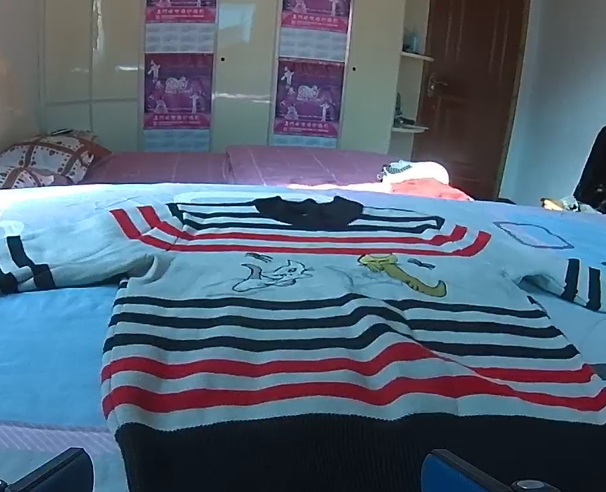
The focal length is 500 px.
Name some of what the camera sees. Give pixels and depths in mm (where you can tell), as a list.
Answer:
- small knitted sweater [326,339]: 410 mm
- pink bedsheet [220,165]

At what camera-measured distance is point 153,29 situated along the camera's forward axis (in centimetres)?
256.7

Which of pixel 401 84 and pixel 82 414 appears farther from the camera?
pixel 401 84

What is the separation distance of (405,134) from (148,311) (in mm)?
3248

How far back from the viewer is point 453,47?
3.439 meters

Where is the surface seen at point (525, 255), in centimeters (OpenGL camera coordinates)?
(31.3, -0.3, -66.2)

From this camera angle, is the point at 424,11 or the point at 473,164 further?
the point at 473,164

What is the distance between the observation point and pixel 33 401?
299 millimetres

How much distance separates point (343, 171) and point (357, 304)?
169.1 cm

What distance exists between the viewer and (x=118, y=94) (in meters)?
2.659

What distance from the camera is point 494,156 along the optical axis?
384.9cm

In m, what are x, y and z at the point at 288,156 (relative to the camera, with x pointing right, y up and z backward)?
(-0.061, 0.397, -2.218)

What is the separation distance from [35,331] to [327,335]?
249 millimetres

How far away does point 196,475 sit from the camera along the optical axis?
25.5 cm

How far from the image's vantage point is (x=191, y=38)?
2637mm

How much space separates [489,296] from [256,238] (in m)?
0.279

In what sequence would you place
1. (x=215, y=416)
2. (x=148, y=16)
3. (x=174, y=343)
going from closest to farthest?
(x=215, y=416)
(x=174, y=343)
(x=148, y=16)

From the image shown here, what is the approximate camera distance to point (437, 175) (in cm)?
193.9
